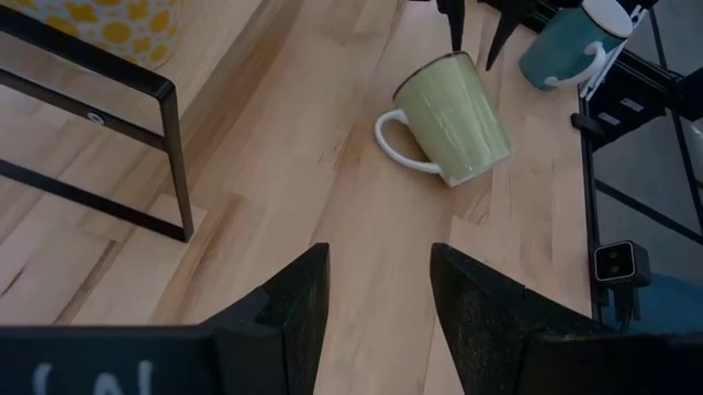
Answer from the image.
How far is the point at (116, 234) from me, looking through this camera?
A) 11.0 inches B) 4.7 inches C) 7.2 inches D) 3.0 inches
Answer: A) 11.0 inches
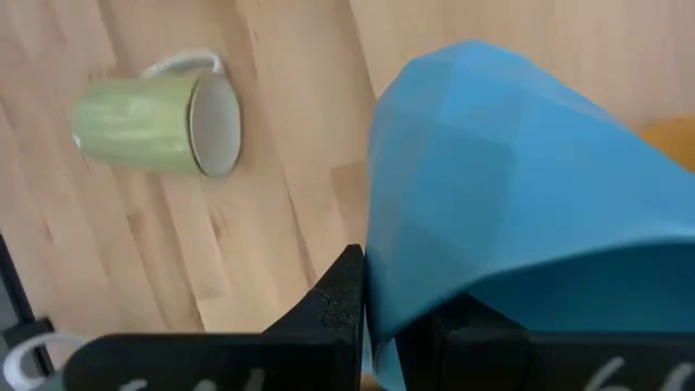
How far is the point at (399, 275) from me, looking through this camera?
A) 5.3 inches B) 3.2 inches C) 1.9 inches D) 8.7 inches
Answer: B) 3.2 inches
